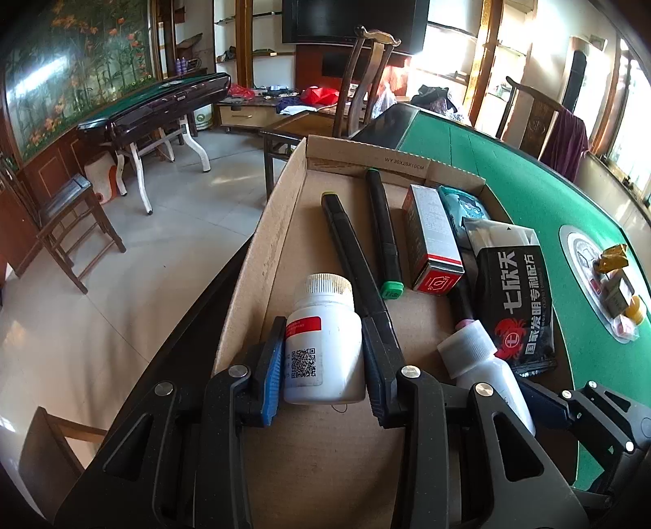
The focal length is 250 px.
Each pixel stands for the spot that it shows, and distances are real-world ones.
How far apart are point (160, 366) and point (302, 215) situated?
154 millimetres

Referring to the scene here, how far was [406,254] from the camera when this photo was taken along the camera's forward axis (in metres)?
0.18

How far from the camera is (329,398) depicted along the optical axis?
81mm

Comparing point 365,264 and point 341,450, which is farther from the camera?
point 365,264

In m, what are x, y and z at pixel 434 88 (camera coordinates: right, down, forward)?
(0.822, -1.301, 1.354)

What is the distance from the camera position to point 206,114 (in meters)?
2.16

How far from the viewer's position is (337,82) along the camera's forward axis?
6.099 ft

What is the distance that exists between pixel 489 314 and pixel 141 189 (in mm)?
1756

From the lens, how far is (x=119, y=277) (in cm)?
104.5

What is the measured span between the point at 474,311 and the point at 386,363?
0.09 metres

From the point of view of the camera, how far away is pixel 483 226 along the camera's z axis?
0.539ft

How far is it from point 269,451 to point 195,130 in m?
2.92

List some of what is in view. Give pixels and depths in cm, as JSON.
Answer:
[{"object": "cardboard box", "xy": [261, 252], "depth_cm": 13.7}]

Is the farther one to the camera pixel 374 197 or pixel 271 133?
pixel 271 133

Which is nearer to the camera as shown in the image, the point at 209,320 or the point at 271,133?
the point at 209,320

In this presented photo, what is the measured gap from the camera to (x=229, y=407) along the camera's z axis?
0.200 ft

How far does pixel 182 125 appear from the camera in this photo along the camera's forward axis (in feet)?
4.35

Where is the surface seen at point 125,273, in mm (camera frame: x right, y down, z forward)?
(-1084, 36, 1069)
